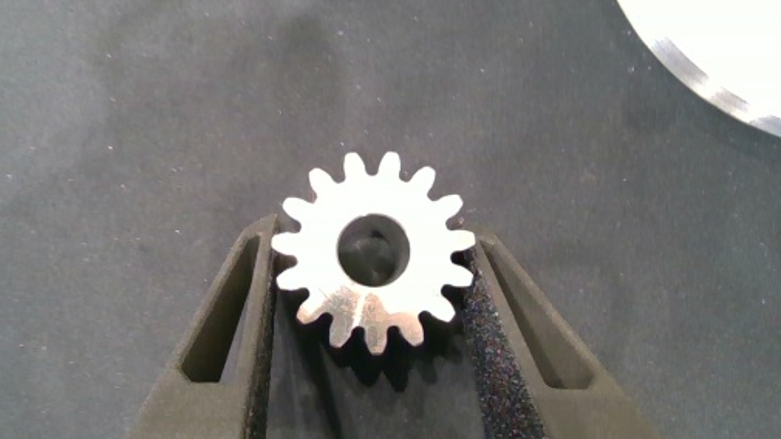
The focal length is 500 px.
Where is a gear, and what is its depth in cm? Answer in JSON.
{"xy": [373, 245], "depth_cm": 12.5}
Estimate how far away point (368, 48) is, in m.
0.136
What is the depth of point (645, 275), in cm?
12.9
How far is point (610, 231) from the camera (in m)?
0.130
